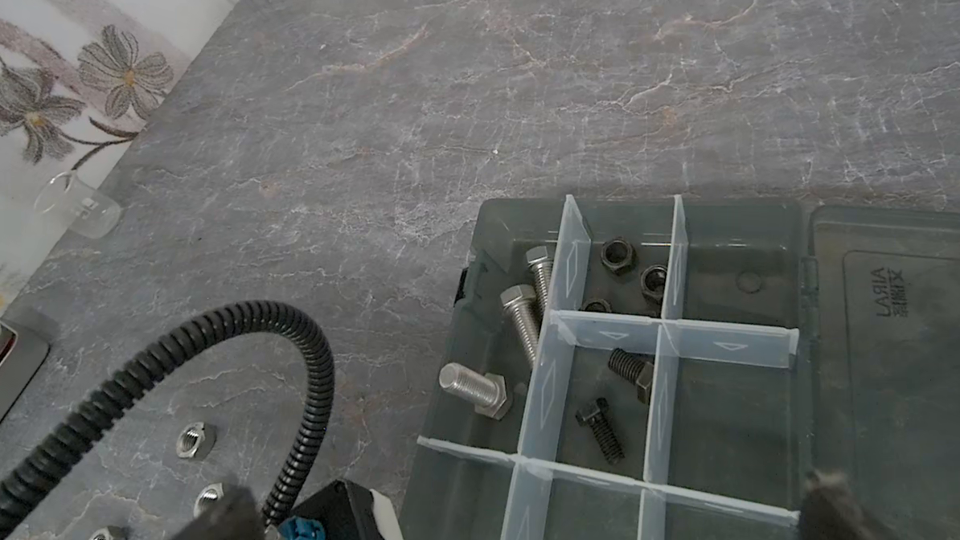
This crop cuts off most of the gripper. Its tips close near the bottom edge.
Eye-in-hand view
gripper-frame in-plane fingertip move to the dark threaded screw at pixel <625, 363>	right by 0.058 m; down by 0.122 m
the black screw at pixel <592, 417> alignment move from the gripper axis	right by 0.038 m; down by 0.142 m
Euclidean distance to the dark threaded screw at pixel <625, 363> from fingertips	0.226 m
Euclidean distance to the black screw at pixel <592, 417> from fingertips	0.219 m
